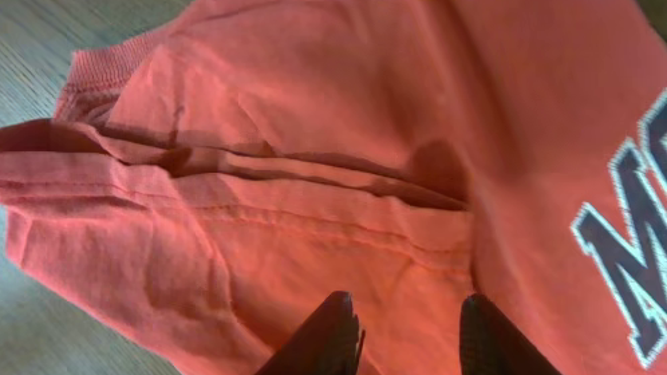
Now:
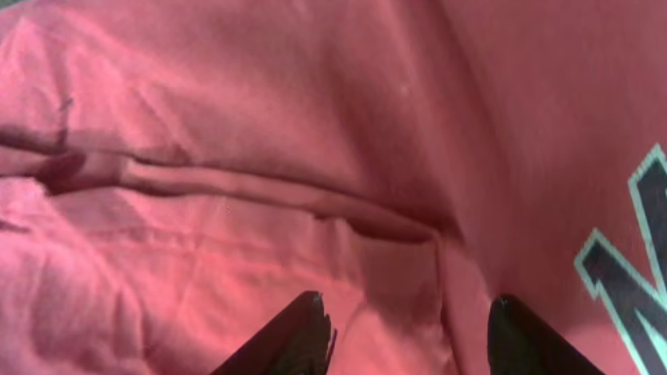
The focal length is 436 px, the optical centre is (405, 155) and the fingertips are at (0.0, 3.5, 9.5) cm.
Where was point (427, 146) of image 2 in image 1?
[460, 141]
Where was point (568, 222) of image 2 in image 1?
[565, 197]
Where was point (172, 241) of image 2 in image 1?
[258, 216]
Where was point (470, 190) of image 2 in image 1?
[492, 173]
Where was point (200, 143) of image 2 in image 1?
[282, 140]
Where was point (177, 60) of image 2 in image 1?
[271, 77]
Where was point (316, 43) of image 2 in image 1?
[375, 64]
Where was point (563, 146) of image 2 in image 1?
[561, 139]
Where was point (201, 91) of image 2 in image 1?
[285, 100]
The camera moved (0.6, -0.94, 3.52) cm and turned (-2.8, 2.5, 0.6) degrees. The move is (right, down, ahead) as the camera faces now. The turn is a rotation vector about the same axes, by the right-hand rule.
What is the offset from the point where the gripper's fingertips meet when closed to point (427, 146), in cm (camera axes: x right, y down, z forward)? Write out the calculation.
Same point in image 1: (460, 141)
Lens distortion: small
Corrected for the turn = (460, 141) rotated by (2.8, -2.5, -0.6) degrees = (441, 119)
Parallax in y = 119 - 146 = -27 px
Pixels from centre = 119 - 155 = -36 px
Depth = (focal length * move down - pixels from centre * move ahead) / parallax = (436 * (-0.94) - (-36) * 3.52) / (-27) = (-409.84 - (-126.72)) / (-27) = -283.12 / (-27) = 10.5 cm
Right of the camera = (x - centre x) * depth / focal length = (427 - 405) * 10.5 / 436 = 0.5 cm
Down from the camera = (y - centre y) * depth / focal length = (146 - 155) * 10.5 / 436 = -0.2 cm
From the fingertips = (right, down, depth) - fingertips = (0.5, -0.2, 10.5) - (0.0, 3.5, 9.5) = (0.5, -3.7, 1.0) cm
Between the fingers? no
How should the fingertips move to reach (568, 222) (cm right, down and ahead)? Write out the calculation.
Same point in image 1: (565, 197)
Lens distortion: small
Corrected for the turn = (565, 197) rotated by (2.8, -2.5, -0.6) degrees = (544, 174)
Parallax in y = 174 - 222 = -48 px
Pixels from centre = 174 - 155 = 19 px
Depth = (focal length * move down - pixels from centre * move ahead) / parallax = (436 * (-0.94) - 19 * 3.52) / (-48) = (-409.84 - 66.88) / (-48) = -476.72 / (-48) = 9.9 cm
Right of the camera = (x - centre x) * depth / focal length = (568 - 405) * 9.9 / 436 = 3.7 cm
Down from the camera = (y - centre y) * depth / focal length = (222 - 155) * 9.9 / 436 = 1.5 cm
From the fingertips = (right, down, depth) - fingertips = (3.7, 1.5, 9.9) - (0.0, 3.5, 9.5) = (3.7, -2.0, 0.4) cm
Between the fingers? maybe
